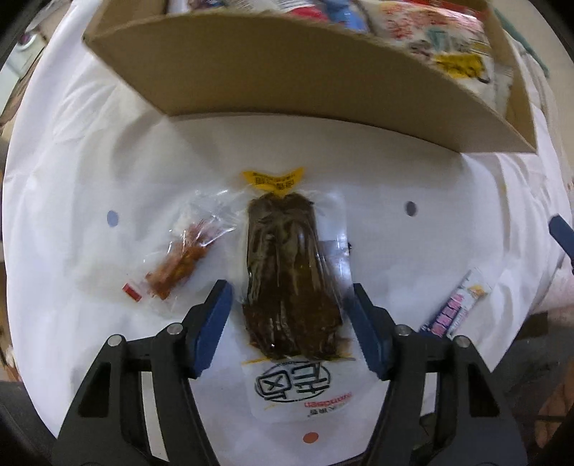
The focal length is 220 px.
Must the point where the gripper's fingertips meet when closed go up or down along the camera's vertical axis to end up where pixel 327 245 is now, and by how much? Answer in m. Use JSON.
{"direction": "up", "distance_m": 0.027}

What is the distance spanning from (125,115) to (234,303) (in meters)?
0.14

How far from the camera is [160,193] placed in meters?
0.11

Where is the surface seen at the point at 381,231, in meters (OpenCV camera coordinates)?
(0.059, 0.001, 0.131)

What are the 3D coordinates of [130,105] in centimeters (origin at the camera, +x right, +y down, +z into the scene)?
(-11.1, -8.7, 10.7)

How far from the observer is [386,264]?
12.9 cm

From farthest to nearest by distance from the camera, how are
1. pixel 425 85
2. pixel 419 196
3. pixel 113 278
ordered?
pixel 419 196 → pixel 113 278 → pixel 425 85

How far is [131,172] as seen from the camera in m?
0.11

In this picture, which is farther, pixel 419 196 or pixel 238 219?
pixel 419 196

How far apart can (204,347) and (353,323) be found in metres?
0.07

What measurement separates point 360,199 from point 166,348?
0.13 metres

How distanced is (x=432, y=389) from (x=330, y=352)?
139 mm

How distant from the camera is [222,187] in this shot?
0.383ft

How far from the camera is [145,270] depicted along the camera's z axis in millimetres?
105

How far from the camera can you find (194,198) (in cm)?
11.3

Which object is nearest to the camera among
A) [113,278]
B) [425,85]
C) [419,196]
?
[425,85]

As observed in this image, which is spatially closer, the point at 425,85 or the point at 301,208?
the point at 425,85

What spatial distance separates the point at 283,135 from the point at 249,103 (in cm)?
2.9

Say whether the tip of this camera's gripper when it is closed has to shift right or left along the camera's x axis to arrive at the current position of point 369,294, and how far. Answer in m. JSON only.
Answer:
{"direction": "right", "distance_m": 0.050}

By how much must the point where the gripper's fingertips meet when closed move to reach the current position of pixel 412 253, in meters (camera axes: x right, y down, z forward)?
(0.085, -0.019, 0.003)

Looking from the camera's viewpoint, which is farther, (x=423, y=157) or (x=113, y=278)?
(x=423, y=157)

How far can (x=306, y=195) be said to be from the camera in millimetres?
122

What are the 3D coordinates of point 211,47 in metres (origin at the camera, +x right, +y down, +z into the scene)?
(-0.026, -0.061, 0.051)

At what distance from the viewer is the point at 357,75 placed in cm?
6.9

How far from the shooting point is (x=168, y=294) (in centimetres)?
10.4

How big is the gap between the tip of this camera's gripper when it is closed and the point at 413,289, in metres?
0.09
